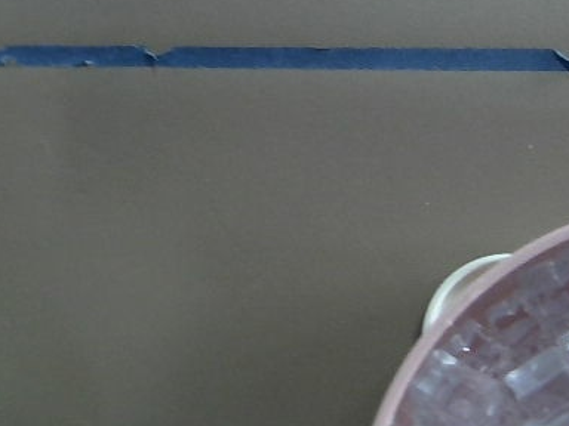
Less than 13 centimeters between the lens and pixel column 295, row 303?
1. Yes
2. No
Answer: 2. No
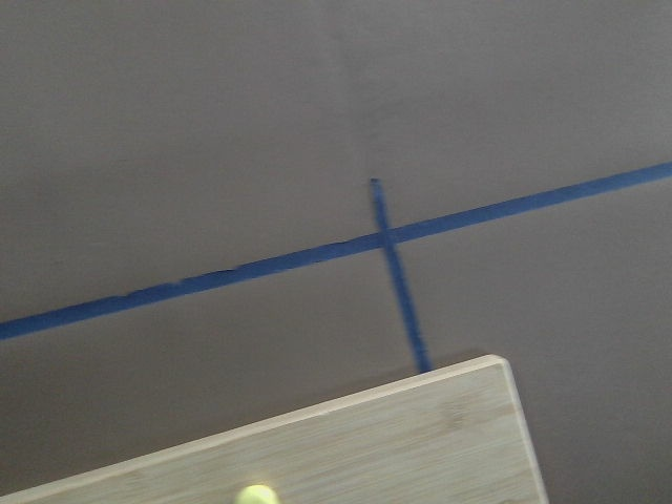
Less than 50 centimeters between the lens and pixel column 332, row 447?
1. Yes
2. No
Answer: 1. Yes
